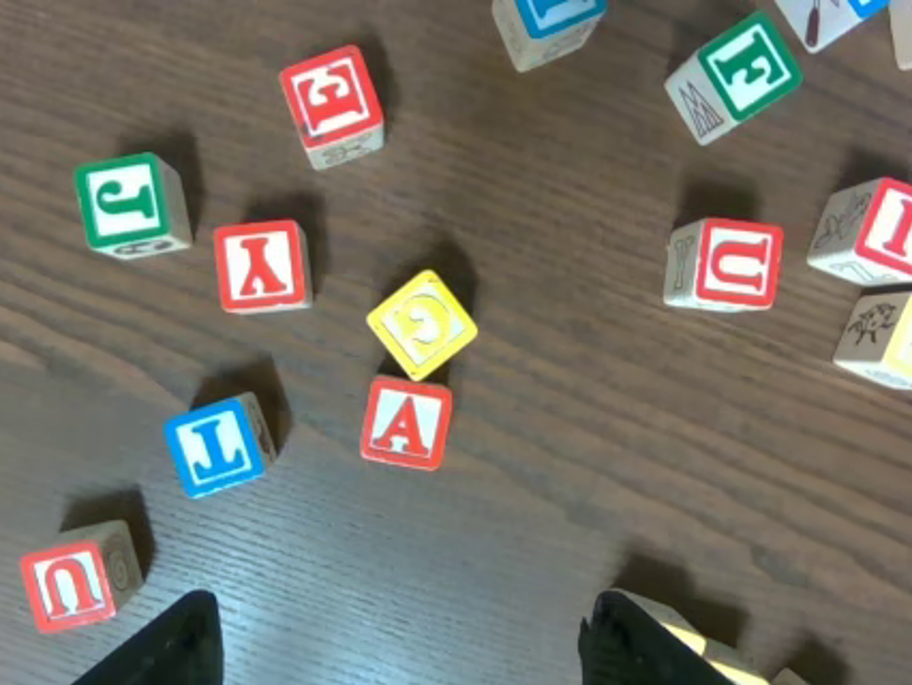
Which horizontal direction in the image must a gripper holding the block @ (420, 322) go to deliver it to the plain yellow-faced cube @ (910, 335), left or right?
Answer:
Right.
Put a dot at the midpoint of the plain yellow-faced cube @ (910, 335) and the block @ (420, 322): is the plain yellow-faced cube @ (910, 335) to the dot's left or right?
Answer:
Right.
